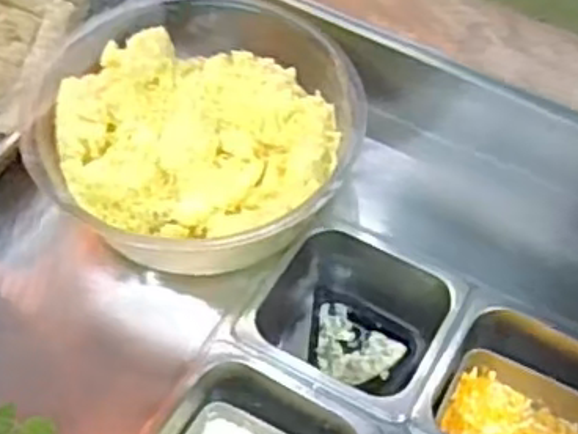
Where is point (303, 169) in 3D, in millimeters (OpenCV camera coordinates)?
(14, -43, 813)

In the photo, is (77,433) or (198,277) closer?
(77,433)

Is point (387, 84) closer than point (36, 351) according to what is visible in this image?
No

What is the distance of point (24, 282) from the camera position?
2.688ft

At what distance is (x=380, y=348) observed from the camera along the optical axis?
2.832 ft

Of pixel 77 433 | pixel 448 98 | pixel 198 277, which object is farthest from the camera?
pixel 448 98

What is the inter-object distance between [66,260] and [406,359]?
1.084 ft

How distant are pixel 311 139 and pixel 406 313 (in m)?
0.21

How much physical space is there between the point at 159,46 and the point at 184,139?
92 millimetres

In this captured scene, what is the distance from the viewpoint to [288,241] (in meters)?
0.81

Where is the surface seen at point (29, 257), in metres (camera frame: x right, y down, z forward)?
(-0.239, 0.037, 0.836)

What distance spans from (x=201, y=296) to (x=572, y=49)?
1574 millimetres

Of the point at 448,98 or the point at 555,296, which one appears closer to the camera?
the point at 555,296

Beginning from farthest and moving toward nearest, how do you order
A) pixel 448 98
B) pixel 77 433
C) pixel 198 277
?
pixel 448 98 > pixel 198 277 > pixel 77 433

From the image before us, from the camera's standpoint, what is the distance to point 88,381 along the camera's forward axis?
76.6cm

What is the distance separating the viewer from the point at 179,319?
2.619 feet

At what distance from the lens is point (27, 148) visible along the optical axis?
77.7cm

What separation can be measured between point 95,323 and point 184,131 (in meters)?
0.20

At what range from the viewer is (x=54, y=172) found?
78.1 cm

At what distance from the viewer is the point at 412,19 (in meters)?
2.26

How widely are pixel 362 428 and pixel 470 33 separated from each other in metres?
1.66

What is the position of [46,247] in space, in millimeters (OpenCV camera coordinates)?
(-225, 29, 843)

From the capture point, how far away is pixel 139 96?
85.6 centimetres
